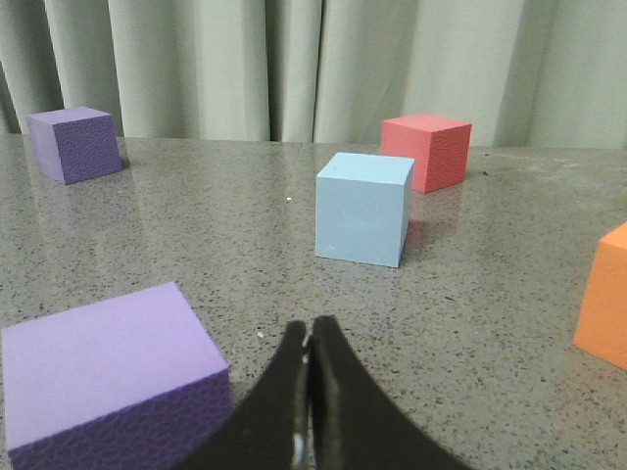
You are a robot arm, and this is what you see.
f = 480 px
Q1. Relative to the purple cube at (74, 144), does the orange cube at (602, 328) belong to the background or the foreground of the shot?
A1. the foreground

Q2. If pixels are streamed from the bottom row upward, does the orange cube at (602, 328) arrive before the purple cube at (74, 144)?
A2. yes

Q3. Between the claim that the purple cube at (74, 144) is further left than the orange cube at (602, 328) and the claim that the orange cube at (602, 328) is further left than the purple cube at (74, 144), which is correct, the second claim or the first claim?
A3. the first claim

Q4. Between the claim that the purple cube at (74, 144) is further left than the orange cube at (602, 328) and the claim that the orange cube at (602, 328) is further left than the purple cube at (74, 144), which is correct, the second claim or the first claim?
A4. the first claim

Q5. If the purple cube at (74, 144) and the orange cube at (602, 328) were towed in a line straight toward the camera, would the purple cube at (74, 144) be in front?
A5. no

